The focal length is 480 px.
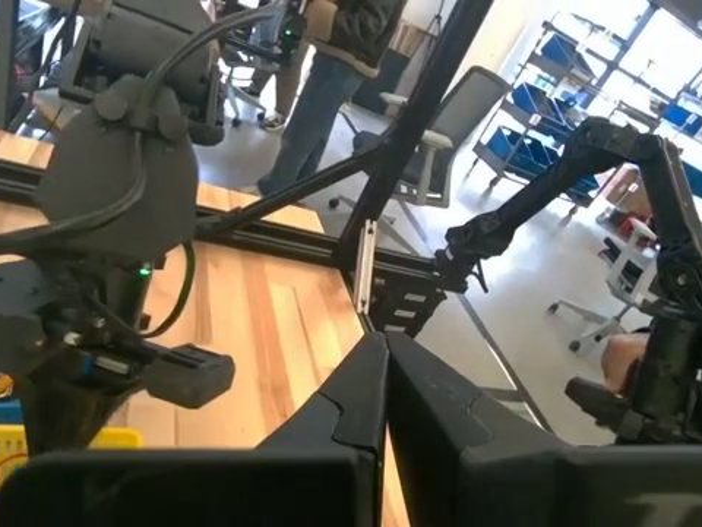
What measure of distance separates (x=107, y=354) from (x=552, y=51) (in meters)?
5.34

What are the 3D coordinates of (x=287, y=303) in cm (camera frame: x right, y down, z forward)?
(-9.4, 5.9, 69.6)

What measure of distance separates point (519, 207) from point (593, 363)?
262.2 cm

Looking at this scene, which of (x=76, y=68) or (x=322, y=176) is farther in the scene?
(x=322, y=176)

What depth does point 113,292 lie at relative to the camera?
9.63 inches

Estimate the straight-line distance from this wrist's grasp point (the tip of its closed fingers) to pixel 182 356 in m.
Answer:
0.19

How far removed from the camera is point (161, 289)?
0.60 m

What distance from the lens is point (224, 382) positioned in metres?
0.28

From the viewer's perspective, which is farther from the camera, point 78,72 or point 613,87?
point 613,87

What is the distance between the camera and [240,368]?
1.829ft

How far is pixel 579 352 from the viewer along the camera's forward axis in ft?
9.98

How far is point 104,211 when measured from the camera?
19.6cm

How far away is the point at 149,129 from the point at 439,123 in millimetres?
2546

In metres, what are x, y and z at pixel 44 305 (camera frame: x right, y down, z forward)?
(-0.140, 0.019, 0.213)

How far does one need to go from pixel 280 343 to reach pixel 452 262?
17.01 inches

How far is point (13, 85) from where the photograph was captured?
5.806ft

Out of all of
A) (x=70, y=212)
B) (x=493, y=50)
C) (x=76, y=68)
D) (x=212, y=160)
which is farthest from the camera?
(x=493, y=50)

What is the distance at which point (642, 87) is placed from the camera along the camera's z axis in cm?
493.1

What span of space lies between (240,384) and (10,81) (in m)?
1.85

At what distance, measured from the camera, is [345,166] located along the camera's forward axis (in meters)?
0.72

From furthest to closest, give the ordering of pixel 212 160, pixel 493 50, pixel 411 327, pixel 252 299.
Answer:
pixel 493 50
pixel 212 160
pixel 411 327
pixel 252 299

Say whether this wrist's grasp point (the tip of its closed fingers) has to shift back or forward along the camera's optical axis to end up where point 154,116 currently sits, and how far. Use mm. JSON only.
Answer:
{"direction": "forward", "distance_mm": 93}

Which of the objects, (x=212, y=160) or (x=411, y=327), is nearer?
(x=411, y=327)

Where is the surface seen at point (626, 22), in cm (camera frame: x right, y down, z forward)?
(272.3, -237.7, 468.5)

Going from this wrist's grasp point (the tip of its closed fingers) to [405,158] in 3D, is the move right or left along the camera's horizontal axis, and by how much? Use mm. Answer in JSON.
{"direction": "right", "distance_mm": 75}

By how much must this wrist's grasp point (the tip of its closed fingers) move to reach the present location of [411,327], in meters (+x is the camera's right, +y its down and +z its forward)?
(0.114, 0.109, 0.855)

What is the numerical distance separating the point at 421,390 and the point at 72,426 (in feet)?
0.88
